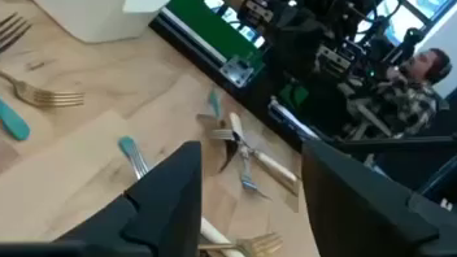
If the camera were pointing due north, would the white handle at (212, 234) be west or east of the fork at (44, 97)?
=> East.
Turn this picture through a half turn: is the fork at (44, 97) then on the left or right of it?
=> Right.
